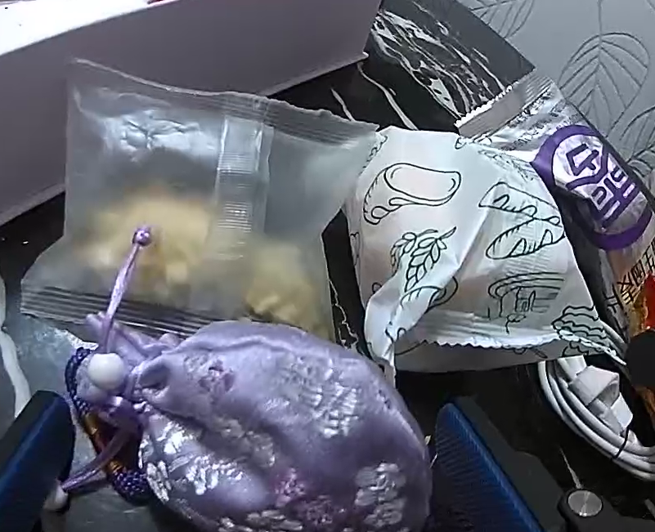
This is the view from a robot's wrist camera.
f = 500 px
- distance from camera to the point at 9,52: 100 mm
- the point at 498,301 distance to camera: 122 mm
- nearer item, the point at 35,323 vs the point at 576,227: the point at 35,323
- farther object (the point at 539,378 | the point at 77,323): the point at 539,378
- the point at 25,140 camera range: 123 mm
